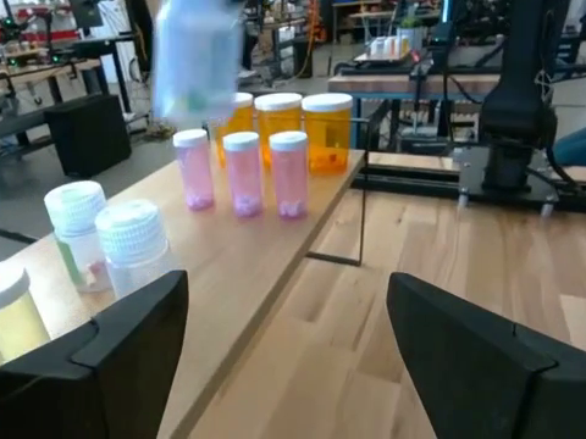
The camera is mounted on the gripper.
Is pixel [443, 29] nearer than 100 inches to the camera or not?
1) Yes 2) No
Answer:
1
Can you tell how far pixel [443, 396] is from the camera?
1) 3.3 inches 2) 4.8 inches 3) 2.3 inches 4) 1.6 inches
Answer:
1
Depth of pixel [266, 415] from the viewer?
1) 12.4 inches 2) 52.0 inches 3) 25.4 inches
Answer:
1
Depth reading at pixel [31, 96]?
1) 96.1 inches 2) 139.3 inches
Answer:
2
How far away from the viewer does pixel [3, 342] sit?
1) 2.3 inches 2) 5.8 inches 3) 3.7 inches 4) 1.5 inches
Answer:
2
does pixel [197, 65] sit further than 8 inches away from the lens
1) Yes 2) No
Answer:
2
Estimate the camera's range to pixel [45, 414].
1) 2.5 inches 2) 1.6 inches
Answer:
2
